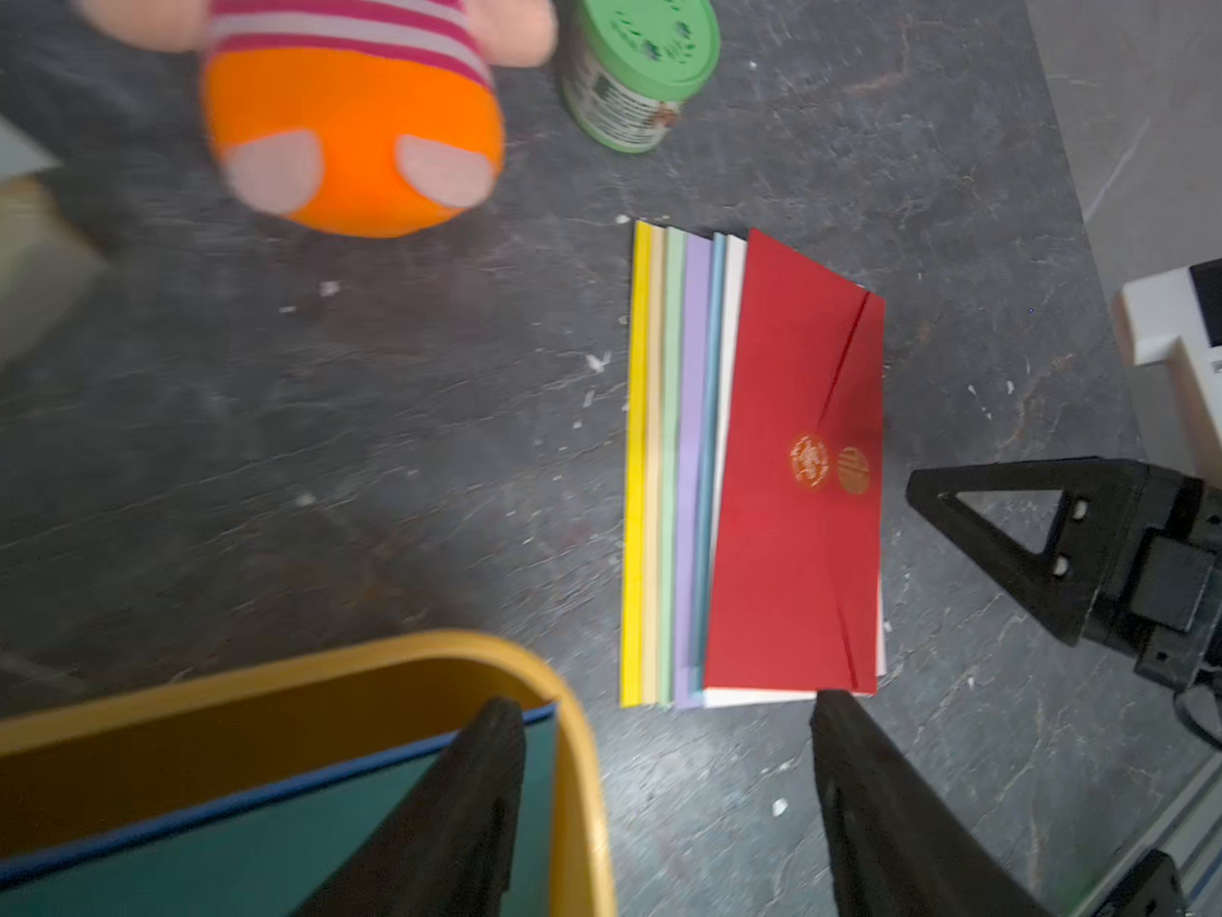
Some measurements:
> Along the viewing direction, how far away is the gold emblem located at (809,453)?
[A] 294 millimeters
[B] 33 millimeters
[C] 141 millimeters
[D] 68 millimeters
A
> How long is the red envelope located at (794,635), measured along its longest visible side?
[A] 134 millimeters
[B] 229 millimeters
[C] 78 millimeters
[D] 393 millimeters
B
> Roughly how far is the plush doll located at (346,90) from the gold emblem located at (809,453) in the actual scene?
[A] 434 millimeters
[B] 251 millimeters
B
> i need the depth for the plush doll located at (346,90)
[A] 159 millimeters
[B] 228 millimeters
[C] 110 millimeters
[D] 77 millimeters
A
